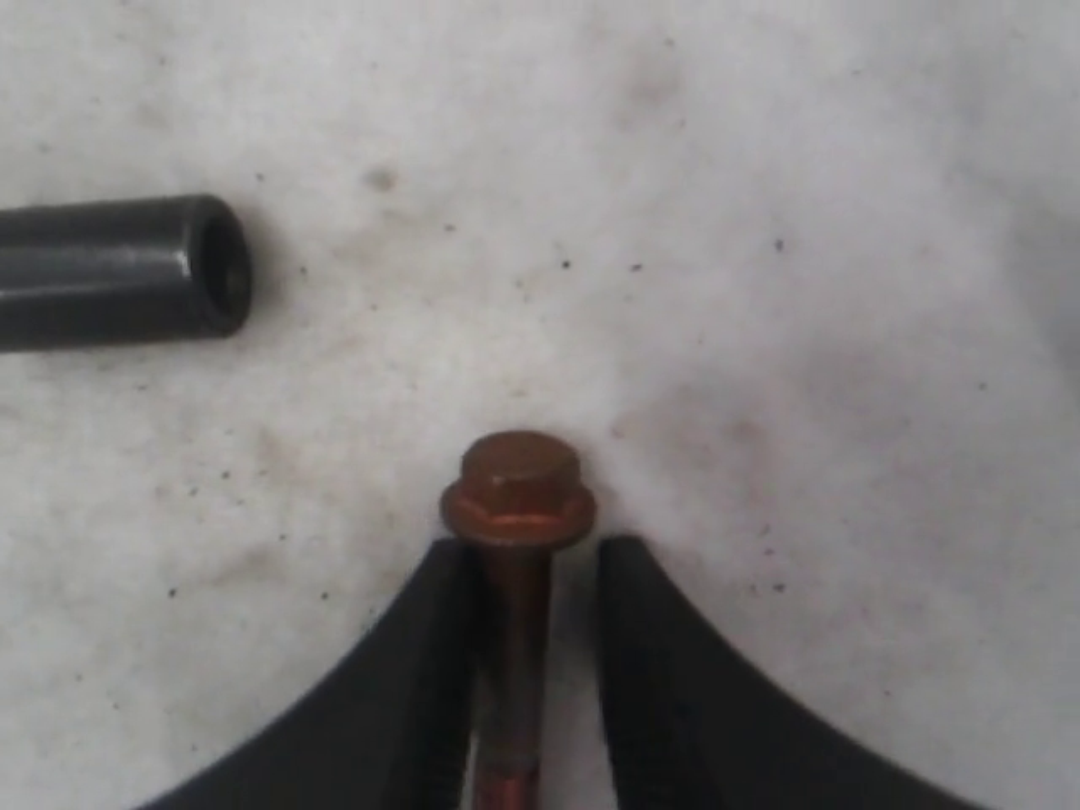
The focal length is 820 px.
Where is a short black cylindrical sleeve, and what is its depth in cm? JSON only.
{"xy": [118, 270], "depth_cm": 9.3}
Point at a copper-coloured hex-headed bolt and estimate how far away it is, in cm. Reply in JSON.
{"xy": [517, 507], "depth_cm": 9.9}
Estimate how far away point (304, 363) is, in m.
0.110
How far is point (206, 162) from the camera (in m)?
0.104
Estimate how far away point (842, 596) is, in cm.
11.8
